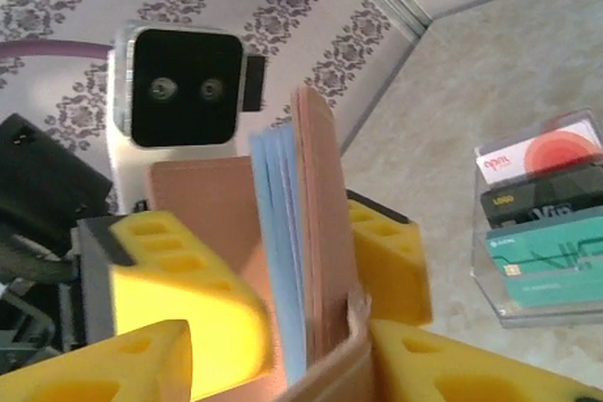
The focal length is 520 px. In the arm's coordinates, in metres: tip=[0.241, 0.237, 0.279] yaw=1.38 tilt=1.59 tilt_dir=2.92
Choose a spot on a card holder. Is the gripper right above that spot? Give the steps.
Card holder: pixel (321, 211)
Where the gripper would land: below the image
Offset right in the image ≈ 0.019 m
Offset up in the image ≈ 0.017 m
Image right, in the arm's axes = (cos(yaw), sin(yaw)) = (cos(1.38), sin(1.38)) = (0.190, 0.982)
Image up, in the arm's axes = (-sin(yaw), cos(yaw)) = (-0.982, 0.190)
Move = offset right · image right + offset up · image up = 0.019 · (0.190, 0.982) + 0.017 · (-0.982, 0.190) = (-0.013, 0.022) m
New position = tip + move = (0.241, 0.237) + (-0.013, 0.022) = (0.228, 0.259) m
Distance to move = √((-0.013)² + 0.022²) = 0.026 m
Lined up (within 0.02 m)? 0.026 ≥ 0.02, so no
